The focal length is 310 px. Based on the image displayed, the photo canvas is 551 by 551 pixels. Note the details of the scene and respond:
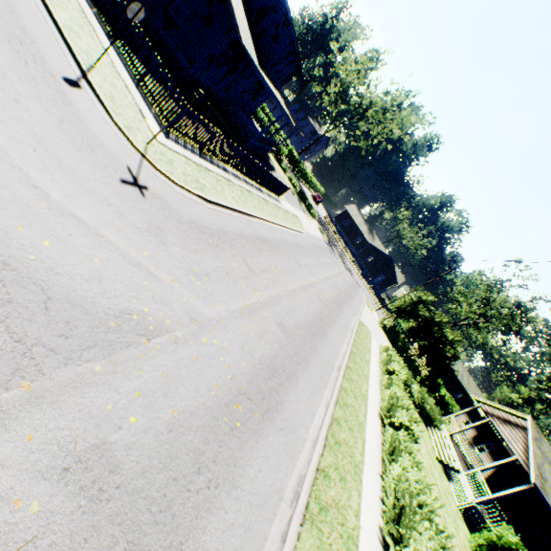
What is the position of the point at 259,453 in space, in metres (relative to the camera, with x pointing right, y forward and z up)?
(-0.34, 6.38, -3.72)

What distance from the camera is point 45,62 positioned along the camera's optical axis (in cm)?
752

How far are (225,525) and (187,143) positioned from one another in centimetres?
1329

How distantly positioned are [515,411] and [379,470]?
18.6 metres

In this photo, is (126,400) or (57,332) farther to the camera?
(126,400)

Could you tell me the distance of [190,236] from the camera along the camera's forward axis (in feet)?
29.5

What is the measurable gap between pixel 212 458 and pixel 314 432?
4.49m

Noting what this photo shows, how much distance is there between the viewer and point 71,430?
11.9ft

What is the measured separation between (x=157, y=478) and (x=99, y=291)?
3.04 metres

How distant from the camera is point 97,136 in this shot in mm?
7636

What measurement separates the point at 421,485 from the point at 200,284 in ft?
32.9

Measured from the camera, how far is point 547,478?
61.5 feet

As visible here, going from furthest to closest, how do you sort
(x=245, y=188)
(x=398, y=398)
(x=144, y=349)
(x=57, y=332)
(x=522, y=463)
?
(x=522, y=463) > (x=245, y=188) > (x=398, y=398) > (x=144, y=349) > (x=57, y=332)

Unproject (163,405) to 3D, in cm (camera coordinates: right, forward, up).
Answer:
(-186, 497, -213)

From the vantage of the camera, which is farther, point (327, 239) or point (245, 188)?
point (327, 239)

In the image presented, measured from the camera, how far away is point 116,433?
4.08 meters

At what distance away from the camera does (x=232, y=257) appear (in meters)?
10.9

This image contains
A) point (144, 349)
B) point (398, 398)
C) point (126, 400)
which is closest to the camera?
point (126, 400)

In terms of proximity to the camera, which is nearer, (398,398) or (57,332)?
(57,332)

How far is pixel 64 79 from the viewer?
783cm

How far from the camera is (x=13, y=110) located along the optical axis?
18.6 feet

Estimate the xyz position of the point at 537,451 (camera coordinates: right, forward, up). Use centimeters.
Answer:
(1624, 1970, -1097)

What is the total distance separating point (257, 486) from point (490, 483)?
97.5 feet
